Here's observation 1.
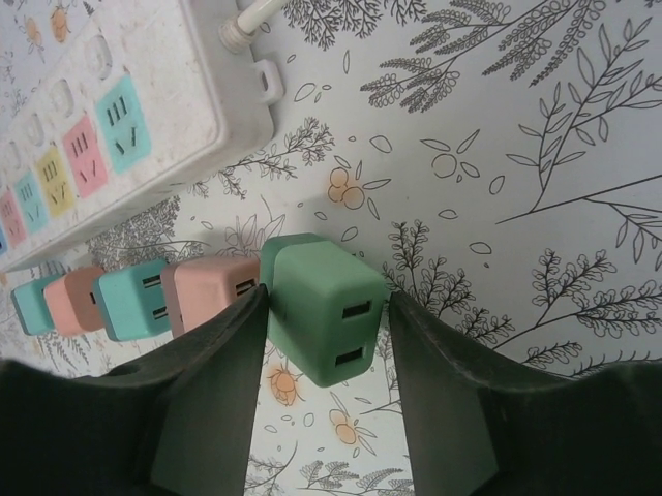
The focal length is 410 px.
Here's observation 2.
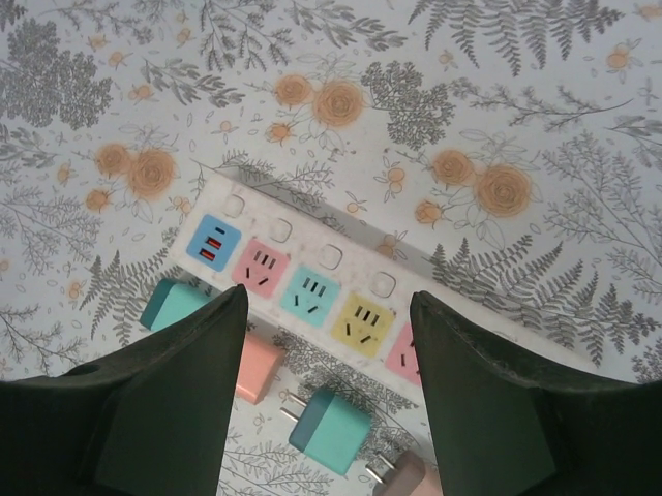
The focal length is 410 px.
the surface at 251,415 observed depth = 313 mm
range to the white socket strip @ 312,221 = 294 mm
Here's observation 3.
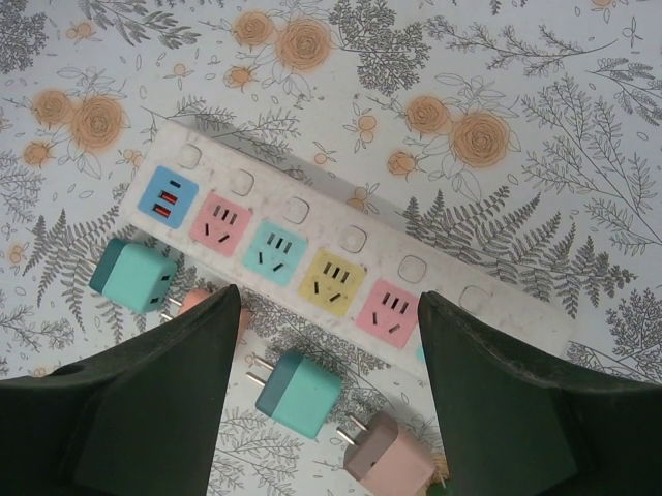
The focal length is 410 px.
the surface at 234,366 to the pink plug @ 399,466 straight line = 131 mm
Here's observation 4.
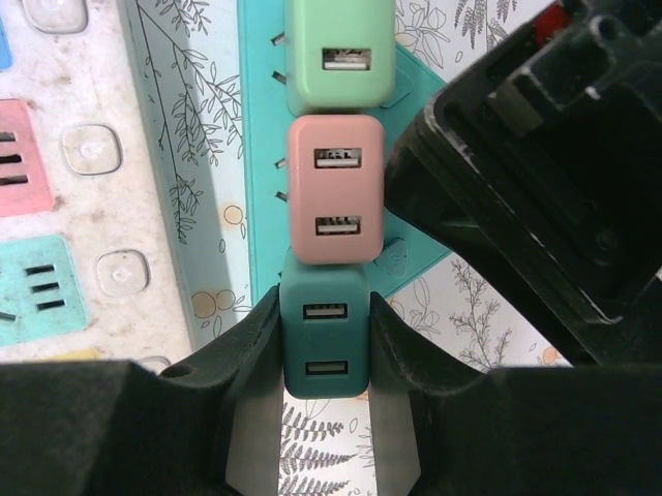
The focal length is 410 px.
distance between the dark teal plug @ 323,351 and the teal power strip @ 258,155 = 72 mm
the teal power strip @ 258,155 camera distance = 144 mm
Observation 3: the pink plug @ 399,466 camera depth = 253 mm
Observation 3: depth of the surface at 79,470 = 61 mm
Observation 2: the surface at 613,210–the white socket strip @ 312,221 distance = 216 mm
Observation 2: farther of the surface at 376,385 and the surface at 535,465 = The surface at 376,385
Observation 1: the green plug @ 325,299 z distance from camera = 123 mm
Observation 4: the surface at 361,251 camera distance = 113 mm
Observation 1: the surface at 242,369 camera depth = 110 mm
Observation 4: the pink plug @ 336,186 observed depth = 109 mm
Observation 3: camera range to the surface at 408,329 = 253 mm
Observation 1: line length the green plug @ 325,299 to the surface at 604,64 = 97 mm
